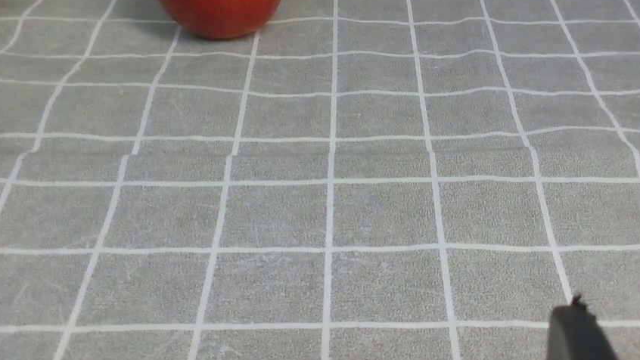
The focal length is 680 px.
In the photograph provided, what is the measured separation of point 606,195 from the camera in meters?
0.305

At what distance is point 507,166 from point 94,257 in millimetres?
189

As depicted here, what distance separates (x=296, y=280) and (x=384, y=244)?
4.1cm

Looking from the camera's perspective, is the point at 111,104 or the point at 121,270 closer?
the point at 121,270

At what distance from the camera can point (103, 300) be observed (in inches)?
10.76

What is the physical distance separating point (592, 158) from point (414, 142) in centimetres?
8.6

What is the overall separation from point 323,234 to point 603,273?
11.6 centimetres

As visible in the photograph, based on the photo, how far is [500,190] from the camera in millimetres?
310

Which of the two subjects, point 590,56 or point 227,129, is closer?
point 227,129

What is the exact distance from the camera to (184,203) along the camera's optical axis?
0.313m

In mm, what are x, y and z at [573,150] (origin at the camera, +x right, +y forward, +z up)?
(124, 330, 14)

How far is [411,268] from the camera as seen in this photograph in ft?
0.913

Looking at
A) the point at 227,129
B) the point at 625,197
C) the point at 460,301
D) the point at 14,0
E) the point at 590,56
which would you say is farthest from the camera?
the point at 14,0

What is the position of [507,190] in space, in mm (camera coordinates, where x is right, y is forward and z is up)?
(86, 310, -5)

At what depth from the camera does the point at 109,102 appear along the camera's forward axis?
37.2 centimetres

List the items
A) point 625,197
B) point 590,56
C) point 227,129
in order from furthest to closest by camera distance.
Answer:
1. point 590,56
2. point 227,129
3. point 625,197

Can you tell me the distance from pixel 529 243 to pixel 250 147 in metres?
0.141

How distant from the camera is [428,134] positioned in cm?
34.4

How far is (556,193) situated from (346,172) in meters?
0.097

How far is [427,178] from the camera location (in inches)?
12.54

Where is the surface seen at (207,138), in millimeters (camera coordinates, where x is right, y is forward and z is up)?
(-56, 348, 21)

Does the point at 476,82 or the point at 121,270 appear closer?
the point at 121,270

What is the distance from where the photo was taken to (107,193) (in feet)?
1.046
